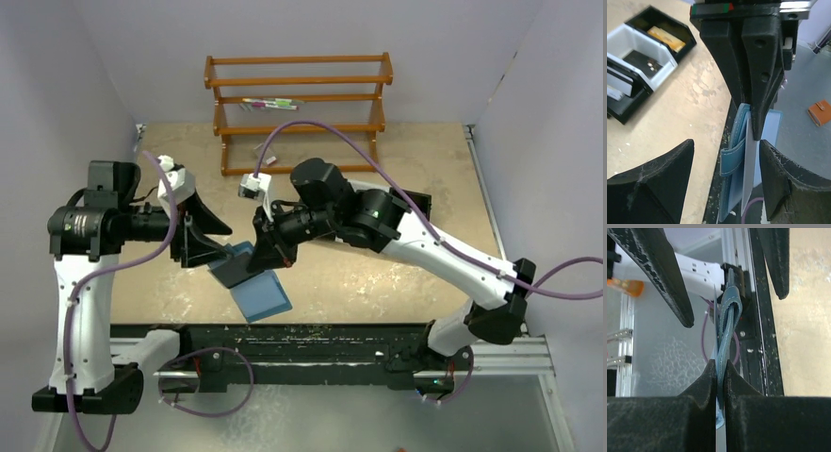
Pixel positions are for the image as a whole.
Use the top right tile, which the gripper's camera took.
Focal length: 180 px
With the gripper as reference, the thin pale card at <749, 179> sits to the right.
